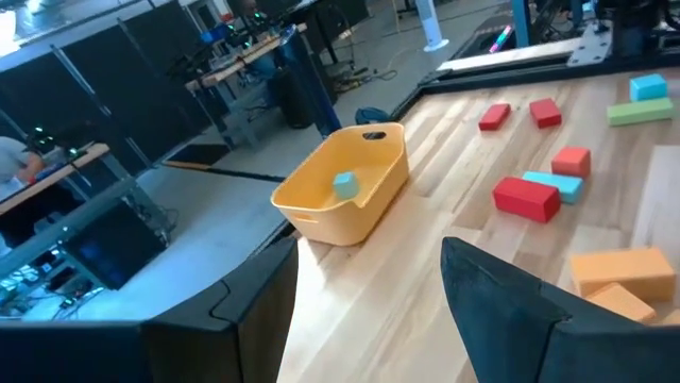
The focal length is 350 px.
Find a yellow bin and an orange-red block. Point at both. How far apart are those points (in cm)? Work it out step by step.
Yellow bin: pixel (362, 149), depth ≈ 59.0 cm
Orange-red block: pixel (527, 198), depth ≈ 36.5 cm
Offset in the image plane ≈ 18.1 cm
Depth offset = 59.0 - 36.5 = 22.5 cm
Straight-line distance = sqrt(offset in the image plane^2 + depth offset^2) = sqrt(18.1^2 + 22.5^2) = 28.9 cm
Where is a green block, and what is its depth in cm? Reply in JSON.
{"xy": [648, 111], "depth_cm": 41.8}
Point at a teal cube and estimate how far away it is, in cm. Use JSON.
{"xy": [345, 185], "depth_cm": 54.7}
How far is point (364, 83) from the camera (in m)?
3.933
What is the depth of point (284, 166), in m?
2.969
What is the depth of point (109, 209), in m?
2.350
